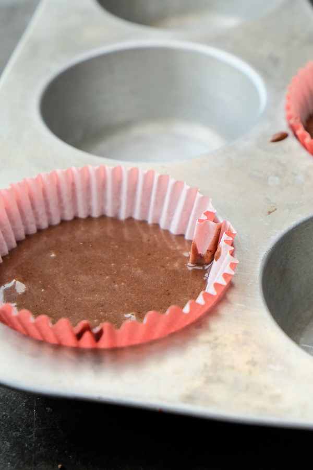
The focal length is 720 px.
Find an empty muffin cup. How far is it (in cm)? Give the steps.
Position in the image: (153, 102)
Endpoints: (40, 108), (264, 94)
Span in pixels = √((264 − 40)² + (108 − 94)²) = 224 px
Real span ≈ 7.0 cm
Depth = focal length × real span ÷ span in pixels = 720 × 7.0 ÷ 224 = 22.5 cm
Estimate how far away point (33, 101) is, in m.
0.198
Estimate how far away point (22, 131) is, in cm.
18.8
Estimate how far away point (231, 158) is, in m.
0.183
